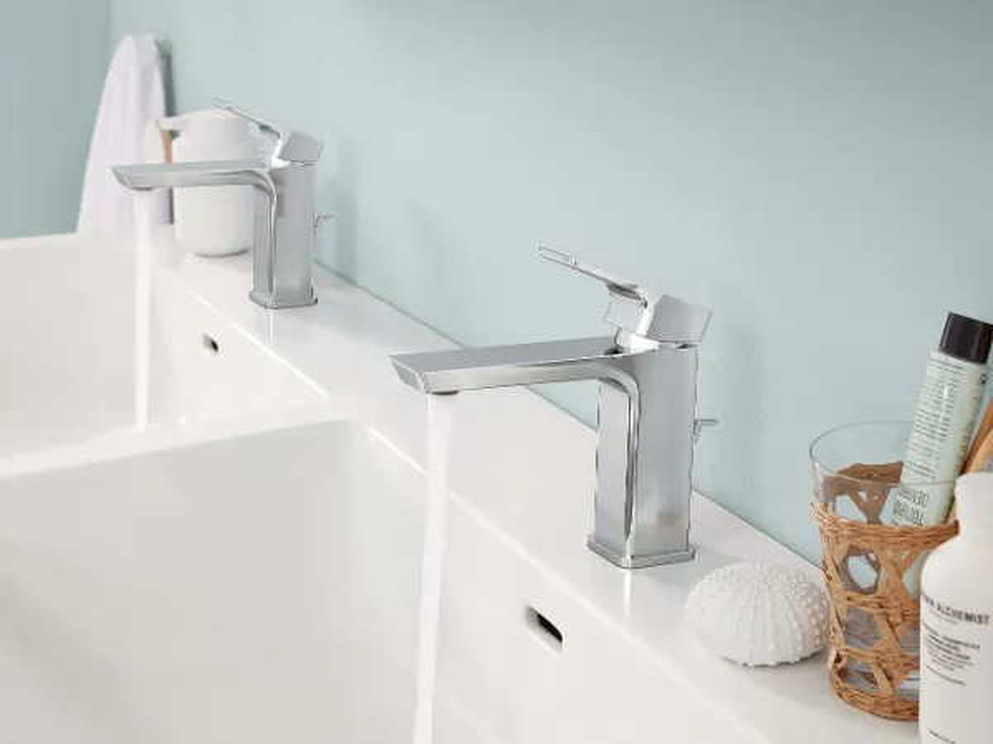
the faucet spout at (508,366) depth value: 1.18 m.
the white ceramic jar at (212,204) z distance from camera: 1.75 m.
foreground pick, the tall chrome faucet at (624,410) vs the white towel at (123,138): The tall chrome faucet.
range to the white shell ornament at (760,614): 1.13 m.
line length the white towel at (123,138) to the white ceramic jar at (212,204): 0.35 m.
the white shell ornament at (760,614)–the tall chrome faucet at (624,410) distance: 0.15 m.
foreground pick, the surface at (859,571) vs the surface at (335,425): The surface at (859,571).
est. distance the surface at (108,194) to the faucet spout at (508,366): 0.98 m.
